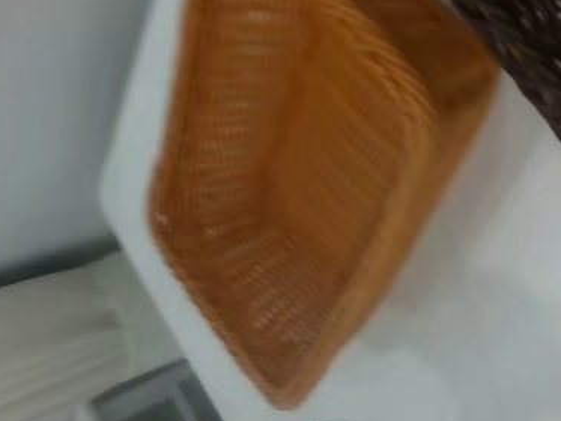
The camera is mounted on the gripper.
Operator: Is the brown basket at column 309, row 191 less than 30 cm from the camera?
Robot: No
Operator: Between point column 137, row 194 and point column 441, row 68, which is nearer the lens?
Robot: Point column 441, row 68
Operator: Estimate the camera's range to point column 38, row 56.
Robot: About 73.3 cm
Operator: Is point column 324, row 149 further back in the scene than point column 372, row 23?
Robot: Yes
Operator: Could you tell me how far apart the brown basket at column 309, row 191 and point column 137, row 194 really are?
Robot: About 26.7 cm
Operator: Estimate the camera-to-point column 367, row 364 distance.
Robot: About 60.8 cm
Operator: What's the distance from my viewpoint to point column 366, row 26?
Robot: About 38.1 cm
